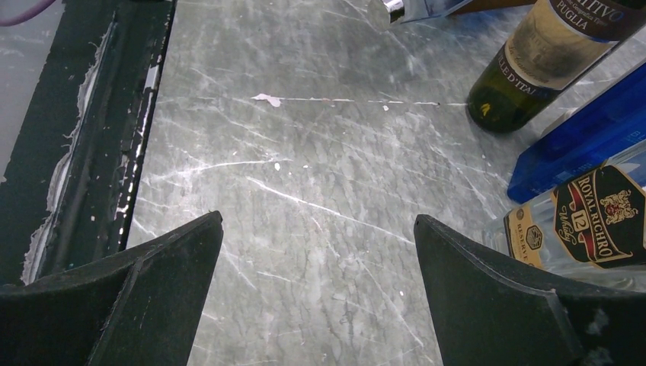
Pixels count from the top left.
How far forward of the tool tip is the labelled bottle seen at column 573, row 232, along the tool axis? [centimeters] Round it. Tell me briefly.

About 3cm.

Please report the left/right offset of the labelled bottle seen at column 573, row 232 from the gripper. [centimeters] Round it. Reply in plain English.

Roughly 17cm to the right for the labelled bottle seen at column 573, row 232.

